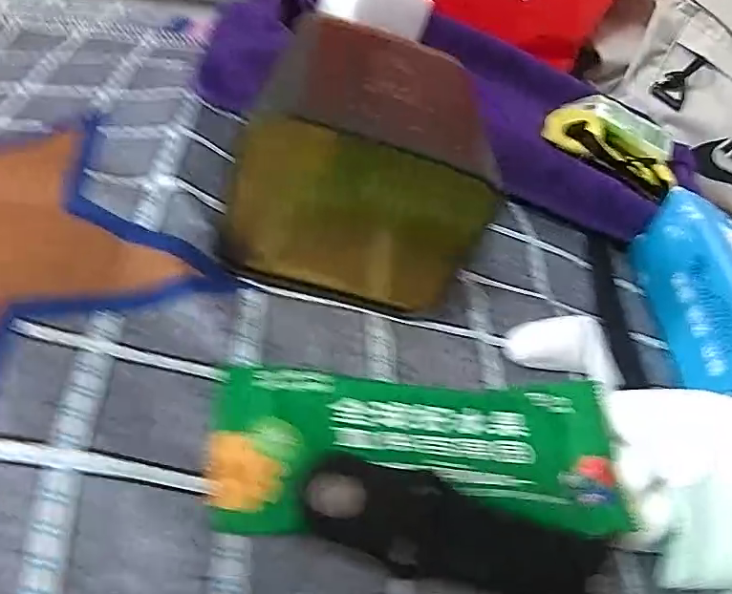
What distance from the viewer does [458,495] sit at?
149 mm

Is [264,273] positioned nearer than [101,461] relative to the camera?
No

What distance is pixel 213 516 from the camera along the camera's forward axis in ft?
0.421

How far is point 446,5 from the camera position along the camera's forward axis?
433mm

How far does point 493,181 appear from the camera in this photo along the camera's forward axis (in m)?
0.173

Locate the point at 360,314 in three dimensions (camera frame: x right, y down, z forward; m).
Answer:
(-0.002, 0.006, 0.200)

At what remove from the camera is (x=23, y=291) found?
0.514ft

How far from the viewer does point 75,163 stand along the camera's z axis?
207 mm

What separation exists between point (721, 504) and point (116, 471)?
0.615ft

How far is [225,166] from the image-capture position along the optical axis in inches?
9.15

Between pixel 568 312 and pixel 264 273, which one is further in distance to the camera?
pixel 568 312

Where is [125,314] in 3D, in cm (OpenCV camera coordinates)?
(-7.1, 0.2, 16.5)

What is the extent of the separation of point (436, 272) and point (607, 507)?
0.092 m

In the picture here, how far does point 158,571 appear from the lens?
4.48 inches

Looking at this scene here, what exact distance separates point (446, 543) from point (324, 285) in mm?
95

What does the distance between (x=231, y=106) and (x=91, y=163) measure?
0.082 metres

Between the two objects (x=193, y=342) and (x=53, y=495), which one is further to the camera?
(x=193, y=342)

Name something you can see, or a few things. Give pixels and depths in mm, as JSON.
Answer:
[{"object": "black strap", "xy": [456, 540], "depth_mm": 142}, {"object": "dark tin box", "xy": [370, 177], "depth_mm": 170}, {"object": "green packet", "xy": [408, 454], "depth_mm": 155}]
